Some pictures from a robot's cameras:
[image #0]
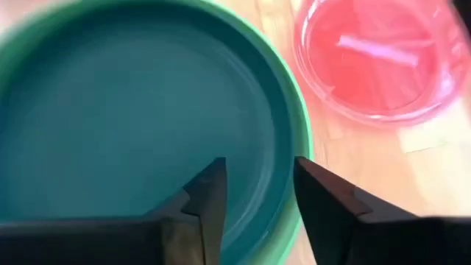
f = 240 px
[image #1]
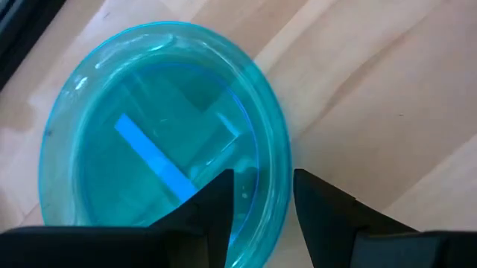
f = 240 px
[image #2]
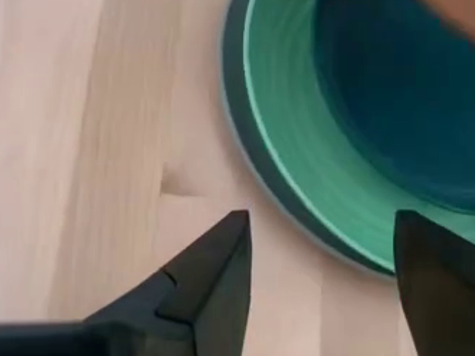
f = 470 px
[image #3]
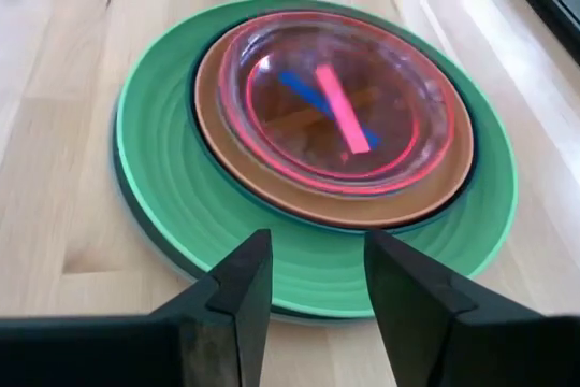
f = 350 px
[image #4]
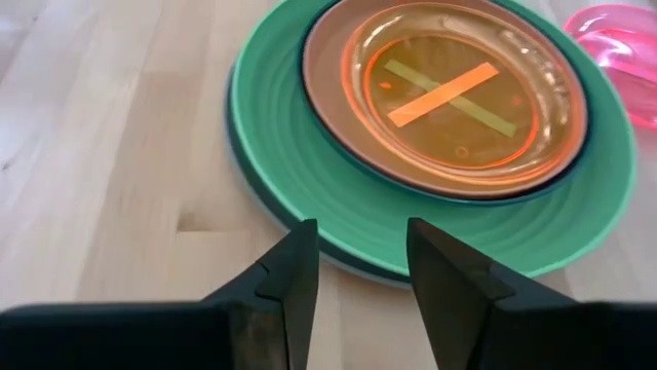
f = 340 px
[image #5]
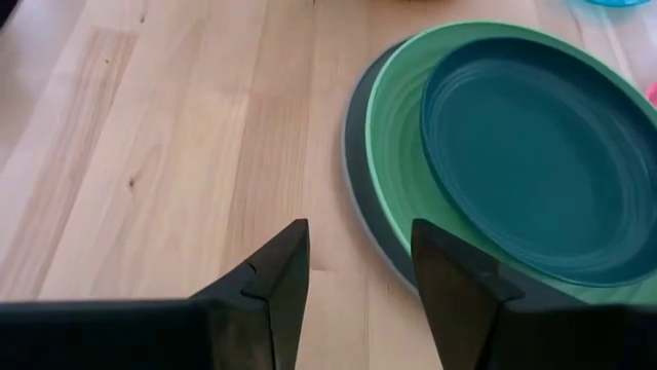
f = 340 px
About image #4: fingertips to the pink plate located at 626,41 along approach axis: 10.0 in
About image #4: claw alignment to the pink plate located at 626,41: right 10.9 in, up 2.9 in
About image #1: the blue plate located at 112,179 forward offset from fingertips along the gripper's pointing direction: 1.3 in
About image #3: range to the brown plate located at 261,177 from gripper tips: 3.6 in
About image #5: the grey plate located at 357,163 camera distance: 8.4 in
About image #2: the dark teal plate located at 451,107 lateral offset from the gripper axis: right 3.9 in
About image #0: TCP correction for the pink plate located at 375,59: right 4.8 in, up 1.6 in
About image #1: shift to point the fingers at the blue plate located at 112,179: left 3.5 in, down 0.8 in
